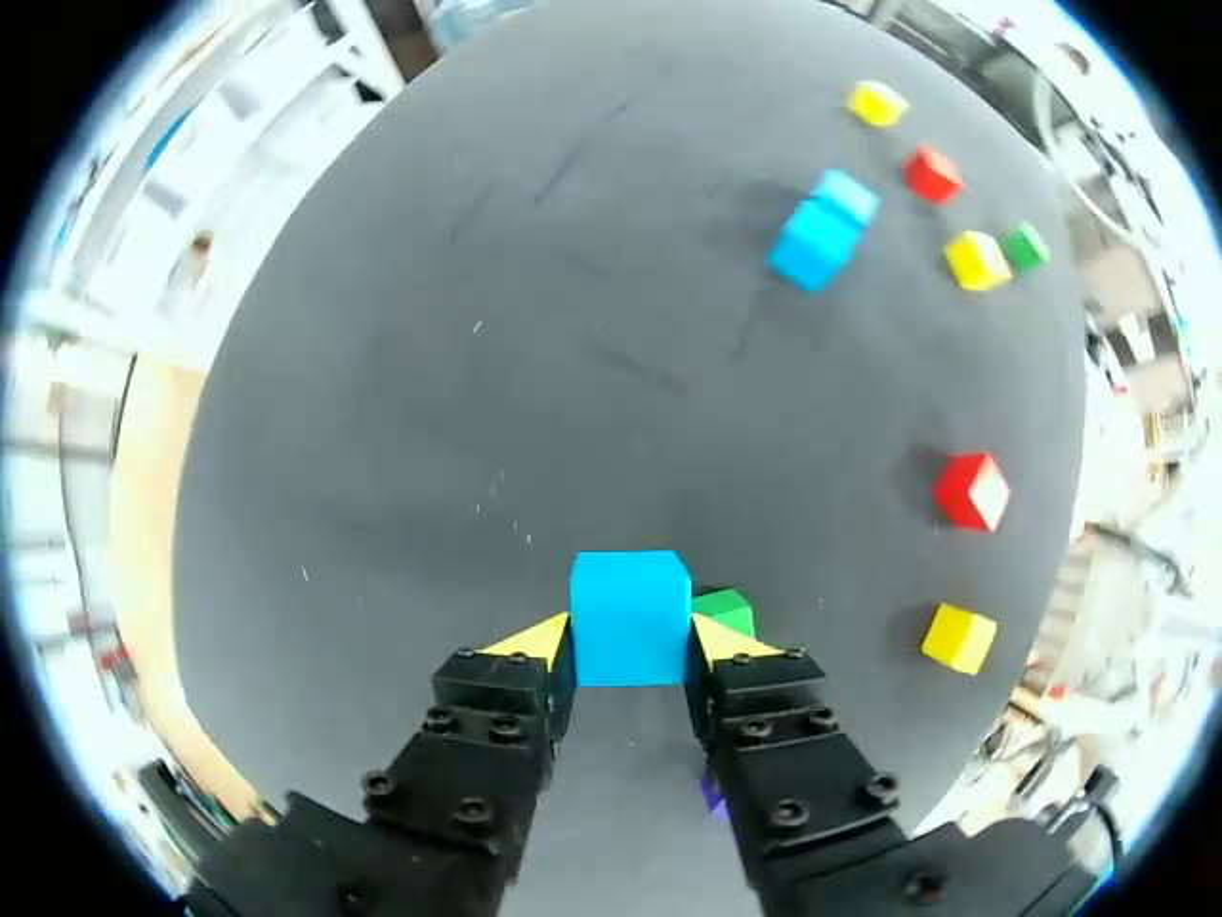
Test: the light blue cube width greater than 5 centimetres? True or false? -> false
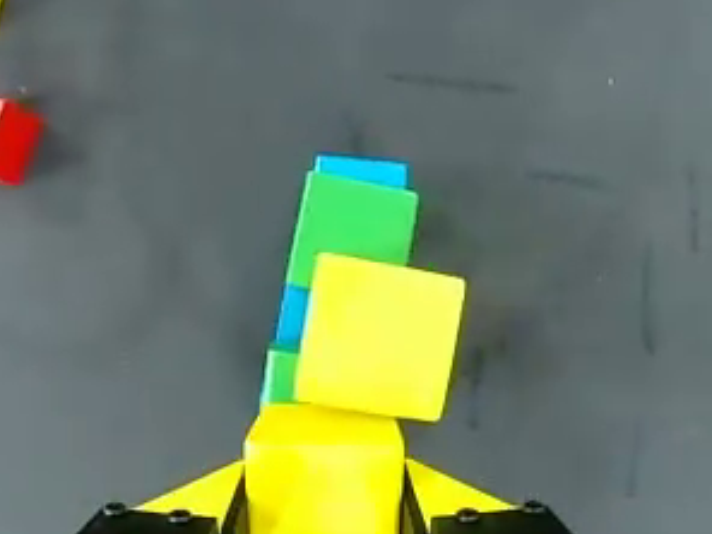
Test: the top yellow cube width greater than 4 centimetres? True or false? -> false
